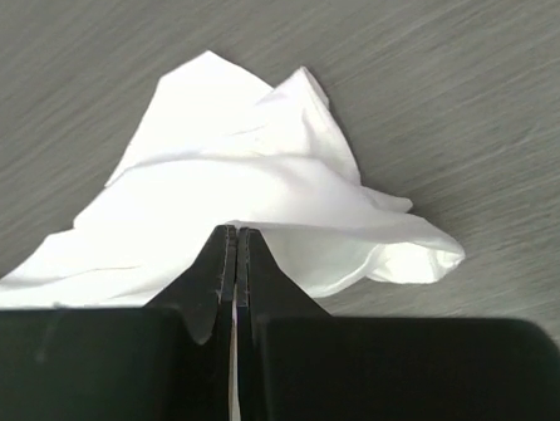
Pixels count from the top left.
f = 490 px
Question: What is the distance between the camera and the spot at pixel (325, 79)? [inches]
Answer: Approx. 15.1 in.

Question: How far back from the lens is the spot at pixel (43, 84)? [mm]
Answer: Approx. 531 mm.

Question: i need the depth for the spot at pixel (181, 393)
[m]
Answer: Approx. 0.050 m.

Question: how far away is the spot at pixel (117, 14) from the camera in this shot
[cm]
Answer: Approx. 47.7 cm.

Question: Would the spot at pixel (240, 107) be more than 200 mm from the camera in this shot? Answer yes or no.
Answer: Yes.

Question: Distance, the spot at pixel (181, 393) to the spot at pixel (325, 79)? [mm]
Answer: Approx. 357 mm.

